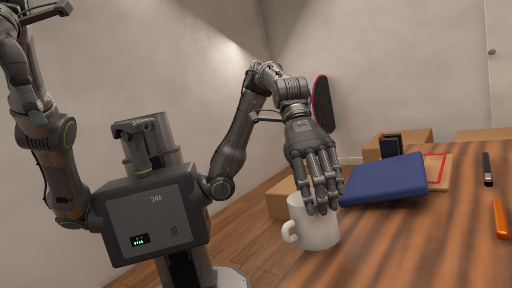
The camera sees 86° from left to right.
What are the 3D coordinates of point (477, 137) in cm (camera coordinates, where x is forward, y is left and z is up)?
(216.9, -174.8, 5.1)

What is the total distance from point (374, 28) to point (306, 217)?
9.703 feet

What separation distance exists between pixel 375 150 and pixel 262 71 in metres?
1.864

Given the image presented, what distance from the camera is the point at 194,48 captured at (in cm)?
271.7

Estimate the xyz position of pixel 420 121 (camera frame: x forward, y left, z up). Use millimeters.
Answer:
(2858, -1711, 234)

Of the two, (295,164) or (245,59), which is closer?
(295,164)

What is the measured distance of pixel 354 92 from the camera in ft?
10.427

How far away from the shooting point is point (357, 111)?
3217mm

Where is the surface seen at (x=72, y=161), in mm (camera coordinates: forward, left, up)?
(781, 521, -50)

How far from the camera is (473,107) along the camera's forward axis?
2.567m

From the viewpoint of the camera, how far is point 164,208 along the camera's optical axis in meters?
0.984

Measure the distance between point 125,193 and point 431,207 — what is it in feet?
2.984

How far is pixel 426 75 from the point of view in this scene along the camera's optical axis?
8.917 ft

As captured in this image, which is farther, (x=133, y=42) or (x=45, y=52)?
(x=133, y=42)

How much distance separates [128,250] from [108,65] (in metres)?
1.592

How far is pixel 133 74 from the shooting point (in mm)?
2216

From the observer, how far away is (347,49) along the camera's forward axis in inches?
121.86

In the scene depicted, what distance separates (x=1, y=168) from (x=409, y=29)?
3414 millimetres

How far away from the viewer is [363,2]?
2.873 meters

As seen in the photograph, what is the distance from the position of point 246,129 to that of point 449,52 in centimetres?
255.2

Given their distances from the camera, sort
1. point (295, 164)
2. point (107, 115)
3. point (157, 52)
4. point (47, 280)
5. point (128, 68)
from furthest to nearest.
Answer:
point (157, 52), point (128, 68), point (107, 115), point (47, 280), point (295, 164)

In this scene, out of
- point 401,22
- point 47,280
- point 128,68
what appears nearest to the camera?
point 47,280
